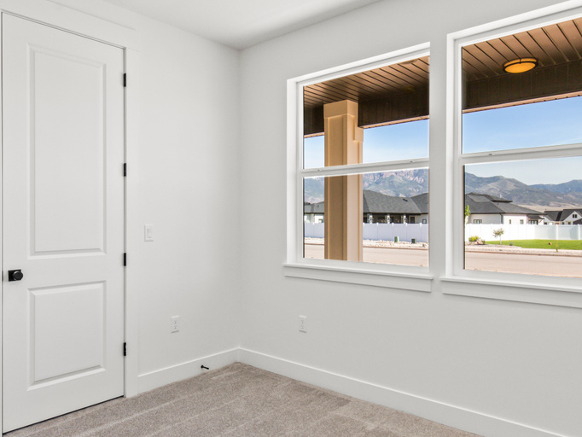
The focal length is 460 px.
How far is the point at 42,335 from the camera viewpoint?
2.69 meters

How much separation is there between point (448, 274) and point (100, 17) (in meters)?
2.68

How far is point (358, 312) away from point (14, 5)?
2.73 meters

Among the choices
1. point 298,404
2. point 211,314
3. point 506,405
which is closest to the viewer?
point 506,405

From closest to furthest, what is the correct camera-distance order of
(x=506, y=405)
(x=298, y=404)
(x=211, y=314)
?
1. (x=506, y=405)
2. (x=298, y=404)
3. (x=211, y=314)

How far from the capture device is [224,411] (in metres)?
2.84

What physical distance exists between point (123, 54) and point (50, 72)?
53cm

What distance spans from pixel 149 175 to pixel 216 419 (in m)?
1.70

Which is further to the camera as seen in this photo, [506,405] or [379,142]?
[379,142]

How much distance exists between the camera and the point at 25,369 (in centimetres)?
260

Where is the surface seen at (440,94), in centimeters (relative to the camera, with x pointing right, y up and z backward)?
(89, 73, -282)

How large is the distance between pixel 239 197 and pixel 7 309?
6.28ft

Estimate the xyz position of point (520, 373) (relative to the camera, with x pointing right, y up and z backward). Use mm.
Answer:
(1229, -832, -2445)

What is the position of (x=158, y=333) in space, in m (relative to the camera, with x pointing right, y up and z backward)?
(-0.96, -0.83, -3.30)

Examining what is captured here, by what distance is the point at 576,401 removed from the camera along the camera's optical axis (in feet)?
7.44

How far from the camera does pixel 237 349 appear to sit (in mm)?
3871

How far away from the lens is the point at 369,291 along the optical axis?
310 centimetres

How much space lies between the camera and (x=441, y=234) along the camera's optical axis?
2.79 meters

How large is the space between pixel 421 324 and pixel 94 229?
2143 millimetres

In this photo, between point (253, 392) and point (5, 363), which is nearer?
point (5, 363)

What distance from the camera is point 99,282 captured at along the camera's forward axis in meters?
2.97

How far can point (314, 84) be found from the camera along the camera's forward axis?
356 cm
